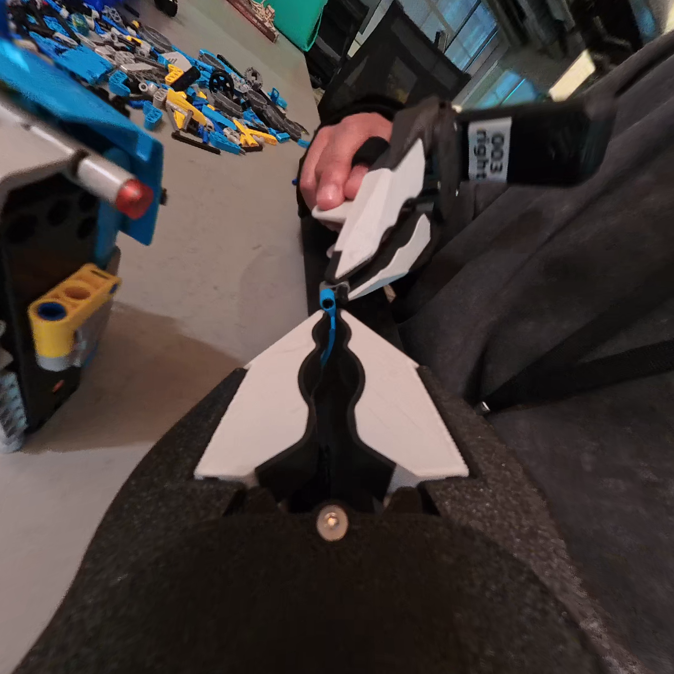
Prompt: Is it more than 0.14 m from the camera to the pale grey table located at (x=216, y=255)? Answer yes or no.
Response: yes

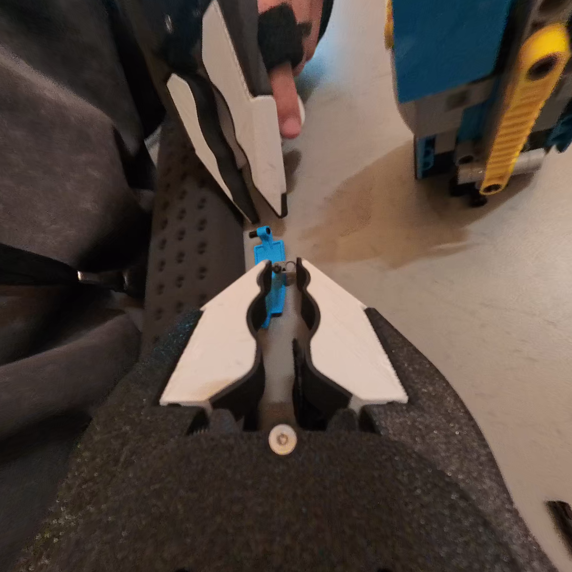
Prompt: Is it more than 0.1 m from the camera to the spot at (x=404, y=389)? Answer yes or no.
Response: no

